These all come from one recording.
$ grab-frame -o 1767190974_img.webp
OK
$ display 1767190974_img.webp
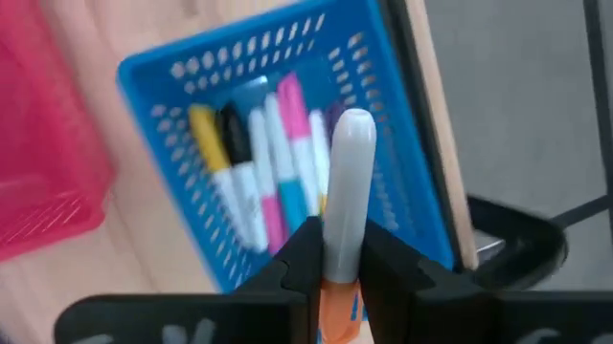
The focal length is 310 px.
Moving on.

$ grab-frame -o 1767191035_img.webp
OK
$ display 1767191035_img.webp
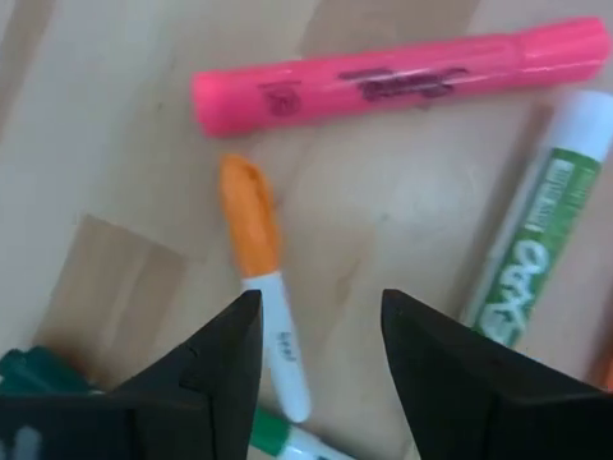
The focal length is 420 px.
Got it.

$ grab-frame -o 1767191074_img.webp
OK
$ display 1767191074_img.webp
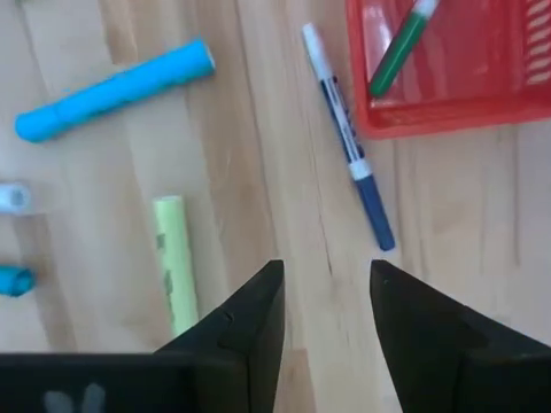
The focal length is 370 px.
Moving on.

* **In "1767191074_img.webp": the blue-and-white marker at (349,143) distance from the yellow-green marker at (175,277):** 130 millimeters
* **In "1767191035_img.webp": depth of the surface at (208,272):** 133 millimeters
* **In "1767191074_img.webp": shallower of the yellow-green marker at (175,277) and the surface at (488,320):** the surface at (488,320)
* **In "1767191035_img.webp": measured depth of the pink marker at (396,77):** 118 millimeters
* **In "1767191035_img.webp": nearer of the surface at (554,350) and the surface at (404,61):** the surface at (404,61)
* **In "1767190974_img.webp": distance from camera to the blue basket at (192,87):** 163 millimeters
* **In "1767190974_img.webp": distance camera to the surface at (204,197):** 156 millimeters
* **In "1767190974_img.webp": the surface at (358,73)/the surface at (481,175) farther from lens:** the surface at (481,175)
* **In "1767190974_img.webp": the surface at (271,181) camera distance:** 183 millimeters
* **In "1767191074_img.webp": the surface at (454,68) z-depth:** 205 millimeters
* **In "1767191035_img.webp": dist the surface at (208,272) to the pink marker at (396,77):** 82 millimeters
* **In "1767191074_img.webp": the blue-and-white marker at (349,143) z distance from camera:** 209 millimeters
